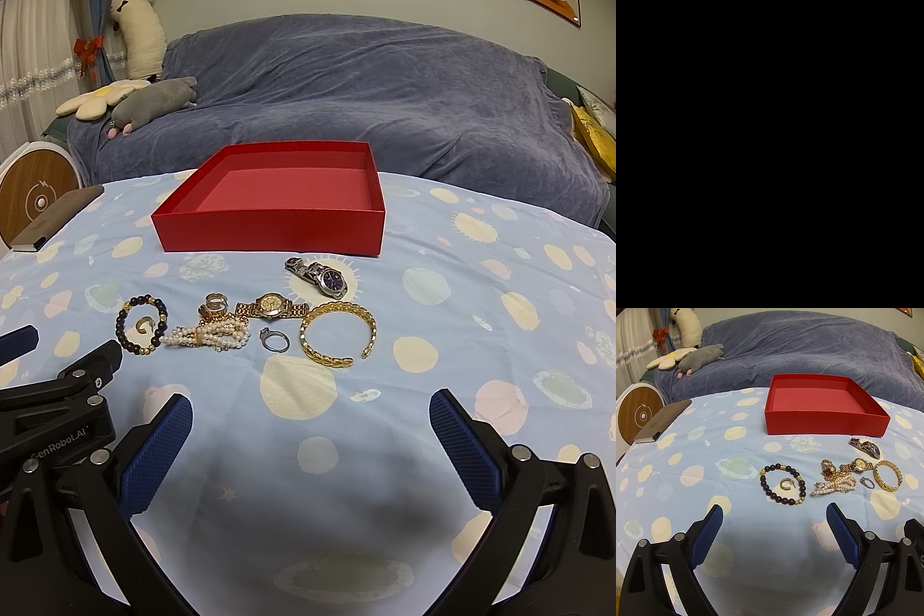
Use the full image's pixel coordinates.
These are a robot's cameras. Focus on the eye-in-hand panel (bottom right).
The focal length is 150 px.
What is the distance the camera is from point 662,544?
62mm

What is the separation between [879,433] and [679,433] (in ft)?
1.49

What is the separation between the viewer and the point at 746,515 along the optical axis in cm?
16.9

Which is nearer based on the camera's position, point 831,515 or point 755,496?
point 831,515

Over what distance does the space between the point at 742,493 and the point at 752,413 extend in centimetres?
20.4

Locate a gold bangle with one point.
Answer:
[887,475]

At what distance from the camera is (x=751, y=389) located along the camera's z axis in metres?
0.43

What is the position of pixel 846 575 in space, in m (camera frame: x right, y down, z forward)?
(0.080, 0.121, 0.104)

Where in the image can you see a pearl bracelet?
(836, 485)

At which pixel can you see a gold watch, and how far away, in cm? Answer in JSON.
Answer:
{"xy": [857, 465], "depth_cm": 18.8}

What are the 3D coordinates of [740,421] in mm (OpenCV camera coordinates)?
(-64, -87, 306)

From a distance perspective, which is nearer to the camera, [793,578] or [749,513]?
[793,578]

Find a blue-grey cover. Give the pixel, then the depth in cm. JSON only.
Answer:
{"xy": [798, 355], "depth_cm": 80.7}

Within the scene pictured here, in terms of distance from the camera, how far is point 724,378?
0.80m

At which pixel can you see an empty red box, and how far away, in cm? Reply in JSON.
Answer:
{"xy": [824, 424], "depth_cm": 23.6}

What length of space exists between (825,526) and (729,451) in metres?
0.19

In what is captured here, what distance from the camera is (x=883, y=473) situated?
0.599 feet

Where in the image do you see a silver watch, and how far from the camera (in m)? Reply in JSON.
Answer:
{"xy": [867, 447], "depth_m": 0.213}

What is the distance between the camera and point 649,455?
27.7cm

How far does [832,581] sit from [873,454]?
0.21m

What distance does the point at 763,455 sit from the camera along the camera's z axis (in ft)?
0.76

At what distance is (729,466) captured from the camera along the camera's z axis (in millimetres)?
224

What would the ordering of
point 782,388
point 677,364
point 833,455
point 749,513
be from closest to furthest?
point 749,513
point 833,455
point 782,388
point 677,364
